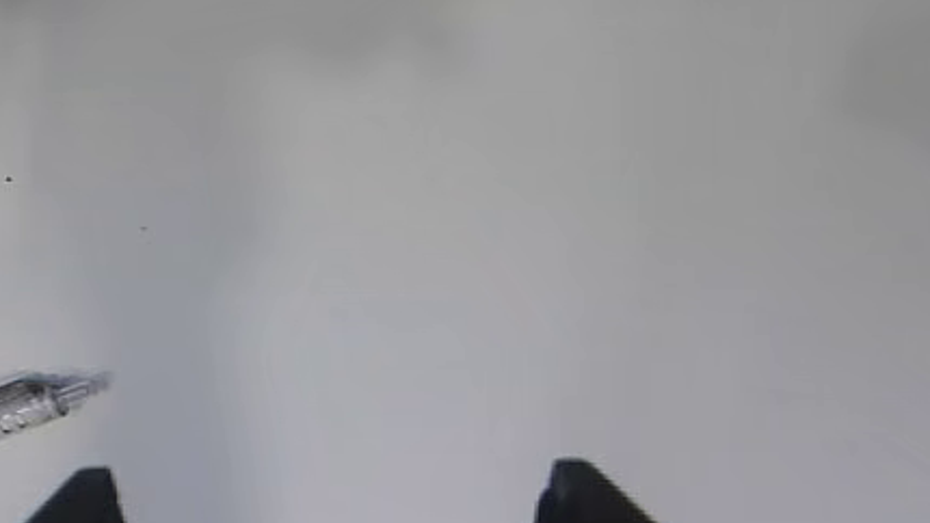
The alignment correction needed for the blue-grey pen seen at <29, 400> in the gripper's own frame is 89 millimeters left and 102 millimeters down.
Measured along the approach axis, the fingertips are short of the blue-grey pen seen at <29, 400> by 191 millimeters.
